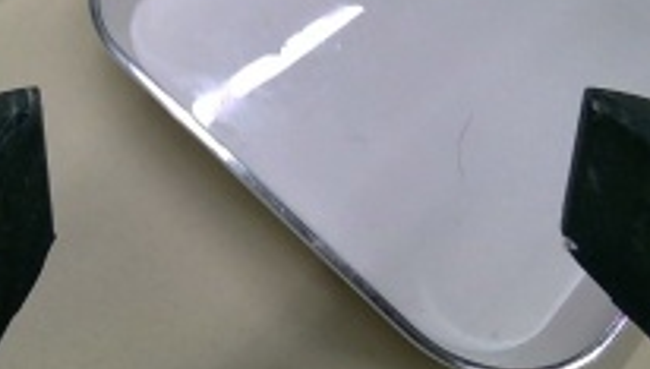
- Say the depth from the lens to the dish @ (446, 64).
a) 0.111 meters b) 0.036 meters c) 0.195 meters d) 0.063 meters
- c
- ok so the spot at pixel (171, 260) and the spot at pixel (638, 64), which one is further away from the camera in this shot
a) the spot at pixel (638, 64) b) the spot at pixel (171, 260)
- a
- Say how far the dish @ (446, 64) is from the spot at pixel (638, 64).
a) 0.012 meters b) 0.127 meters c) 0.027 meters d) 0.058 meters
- d
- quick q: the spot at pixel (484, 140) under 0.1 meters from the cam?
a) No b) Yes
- a
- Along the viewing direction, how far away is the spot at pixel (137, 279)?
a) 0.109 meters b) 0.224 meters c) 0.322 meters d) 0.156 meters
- d
